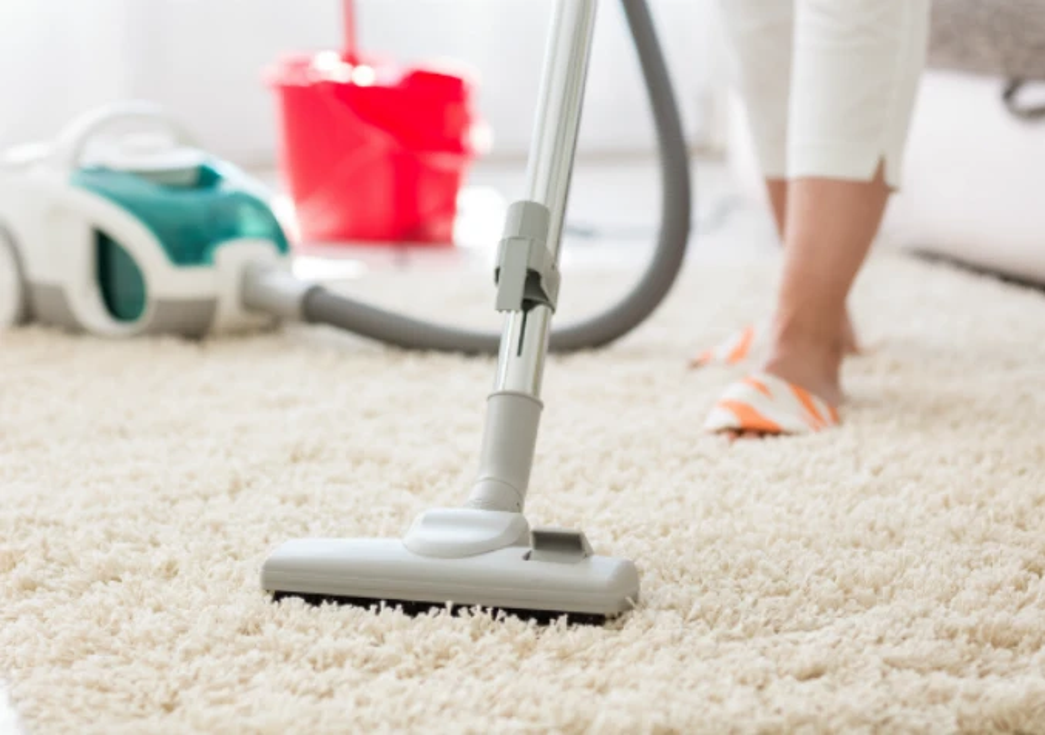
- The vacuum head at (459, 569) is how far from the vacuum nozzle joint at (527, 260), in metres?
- around 0.26 metres
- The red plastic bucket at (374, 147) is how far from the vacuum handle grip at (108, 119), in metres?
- around 0.77 metres
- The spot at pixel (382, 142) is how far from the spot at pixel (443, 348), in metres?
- around 0.97 metres
